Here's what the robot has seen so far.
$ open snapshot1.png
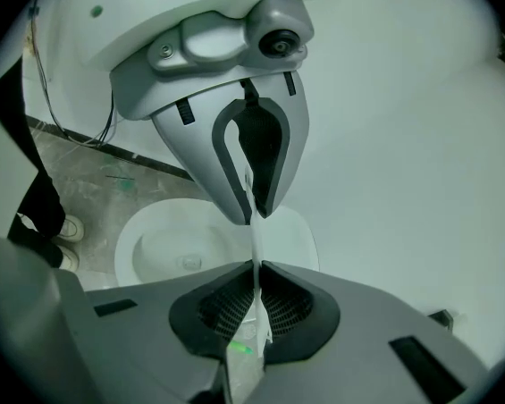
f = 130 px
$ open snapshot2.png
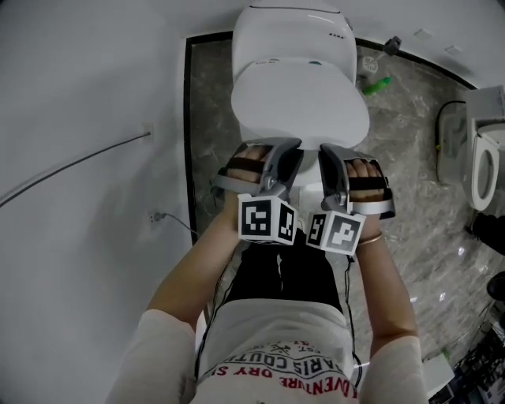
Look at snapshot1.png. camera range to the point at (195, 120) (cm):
6.9
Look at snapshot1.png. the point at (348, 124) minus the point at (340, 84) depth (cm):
18.6
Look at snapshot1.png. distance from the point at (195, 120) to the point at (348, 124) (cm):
84.0
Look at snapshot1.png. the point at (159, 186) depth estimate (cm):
69.7
